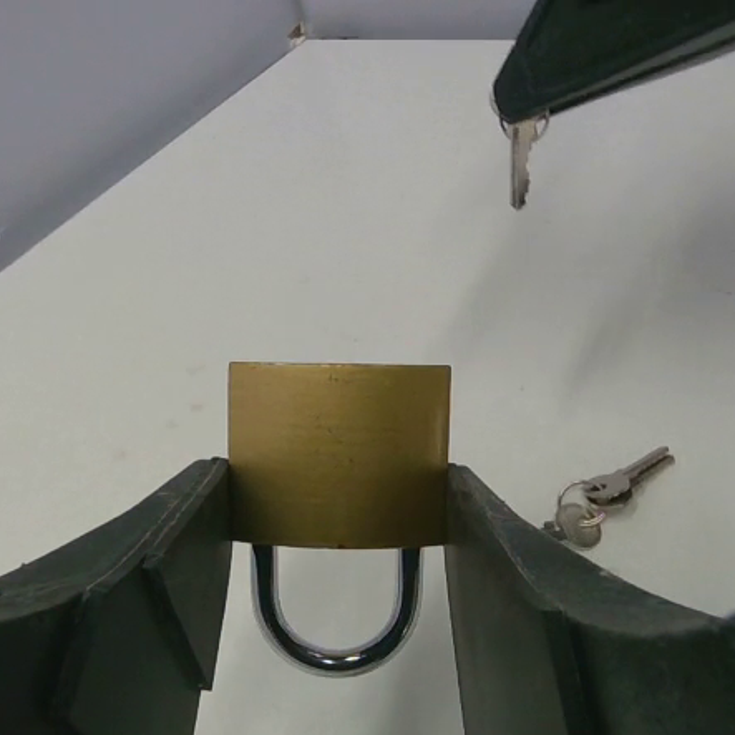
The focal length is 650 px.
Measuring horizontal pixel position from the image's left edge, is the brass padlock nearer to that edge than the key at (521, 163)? Yes.
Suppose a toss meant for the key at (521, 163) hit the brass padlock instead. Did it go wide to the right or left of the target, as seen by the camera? Left.
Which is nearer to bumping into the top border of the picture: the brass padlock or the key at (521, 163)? The key.
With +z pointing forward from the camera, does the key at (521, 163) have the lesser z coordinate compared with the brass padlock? No.
